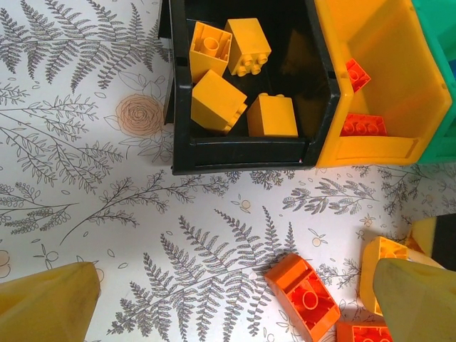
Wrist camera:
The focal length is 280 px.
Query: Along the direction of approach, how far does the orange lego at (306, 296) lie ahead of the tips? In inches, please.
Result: around 3.0 in
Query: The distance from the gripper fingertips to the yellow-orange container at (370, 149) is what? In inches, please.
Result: around 8.2 in
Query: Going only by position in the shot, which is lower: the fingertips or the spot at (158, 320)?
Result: the spot at (158, 320)
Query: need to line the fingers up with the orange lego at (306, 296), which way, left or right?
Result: right
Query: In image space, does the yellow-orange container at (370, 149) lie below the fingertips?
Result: no
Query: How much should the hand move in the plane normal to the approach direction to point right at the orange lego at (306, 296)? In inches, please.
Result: right by 2.2 in, down by 4.1 in
